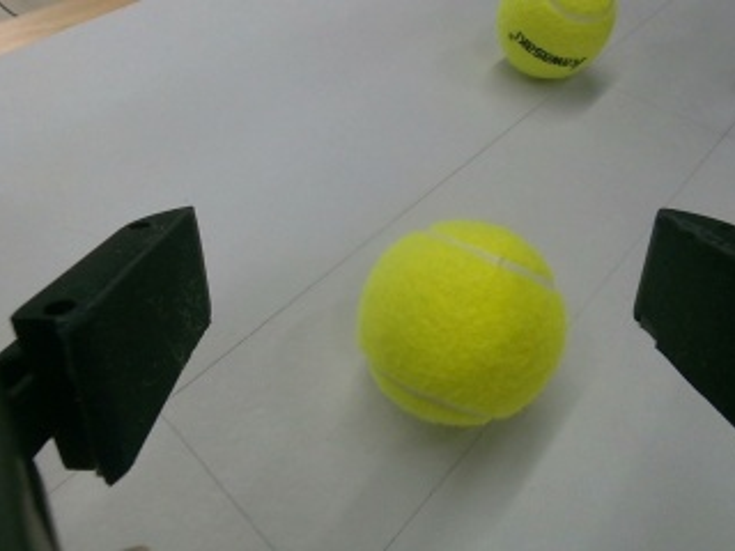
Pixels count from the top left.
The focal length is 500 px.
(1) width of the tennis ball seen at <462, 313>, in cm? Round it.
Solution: 6cm
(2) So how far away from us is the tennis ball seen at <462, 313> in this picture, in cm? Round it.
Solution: 14cm
